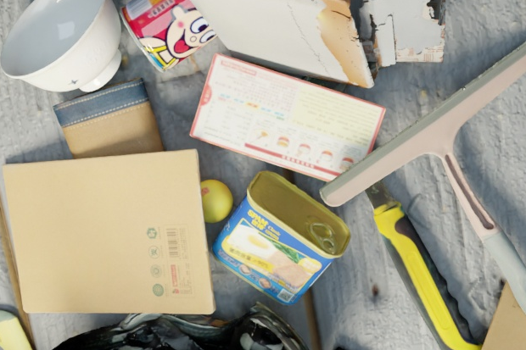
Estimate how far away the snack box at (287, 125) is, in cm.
68.2
